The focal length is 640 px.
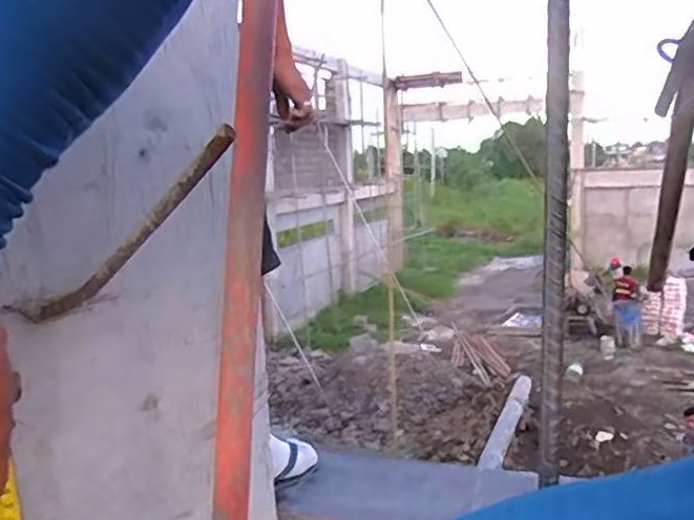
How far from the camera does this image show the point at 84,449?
463 millimetres

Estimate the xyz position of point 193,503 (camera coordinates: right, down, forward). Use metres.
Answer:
(-0.141, 0.225, 0.594)

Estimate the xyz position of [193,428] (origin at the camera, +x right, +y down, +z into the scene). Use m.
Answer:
(-0.139, 0.153, 0.588)

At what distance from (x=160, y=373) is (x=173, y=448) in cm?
7.0

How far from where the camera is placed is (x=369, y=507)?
1.098 meters

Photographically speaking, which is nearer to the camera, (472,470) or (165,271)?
(165,271)

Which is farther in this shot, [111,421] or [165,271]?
[165,271]

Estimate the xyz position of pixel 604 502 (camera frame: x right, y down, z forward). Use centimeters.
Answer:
(8.4, 7.9, 20.6)

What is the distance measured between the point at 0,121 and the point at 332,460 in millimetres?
1121

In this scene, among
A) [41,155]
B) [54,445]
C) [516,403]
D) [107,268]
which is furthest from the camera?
[516,403]

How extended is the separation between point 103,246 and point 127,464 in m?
0.172

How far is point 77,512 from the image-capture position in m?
0.455

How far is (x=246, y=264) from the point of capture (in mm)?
452

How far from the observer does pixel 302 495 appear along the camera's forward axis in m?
1.144

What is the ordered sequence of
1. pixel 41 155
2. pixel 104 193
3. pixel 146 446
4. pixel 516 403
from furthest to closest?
pixel 516 403 > pixel 146 446 > pixel 104 193 > pixel 41 155

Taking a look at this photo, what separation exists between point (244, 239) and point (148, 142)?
145 mm

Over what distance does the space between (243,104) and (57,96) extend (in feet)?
0.609

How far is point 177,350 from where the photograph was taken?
567 mm

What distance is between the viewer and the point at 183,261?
22.21 inches

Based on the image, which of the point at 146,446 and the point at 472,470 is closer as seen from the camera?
the point at 146,446

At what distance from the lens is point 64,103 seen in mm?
286

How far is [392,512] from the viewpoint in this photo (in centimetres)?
107.7

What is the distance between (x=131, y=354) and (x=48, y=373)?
88mm
